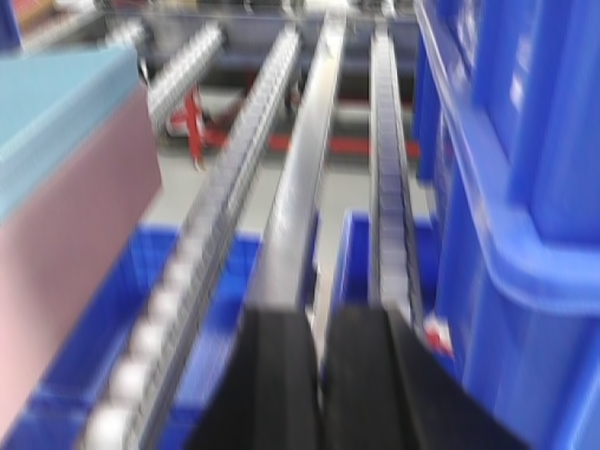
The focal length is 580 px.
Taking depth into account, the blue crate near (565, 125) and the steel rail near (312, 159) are 39.6cm apart.
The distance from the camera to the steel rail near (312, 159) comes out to 57.5cm.
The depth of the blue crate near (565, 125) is 18.8cm.
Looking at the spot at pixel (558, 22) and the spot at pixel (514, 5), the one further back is the spot at pixel (514, 5).
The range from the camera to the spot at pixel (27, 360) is 34.8cm.
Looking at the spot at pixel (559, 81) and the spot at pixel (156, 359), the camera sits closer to the spot at pixel (559, 81).
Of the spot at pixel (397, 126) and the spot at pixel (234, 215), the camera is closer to the spot at pixel (234, 215).
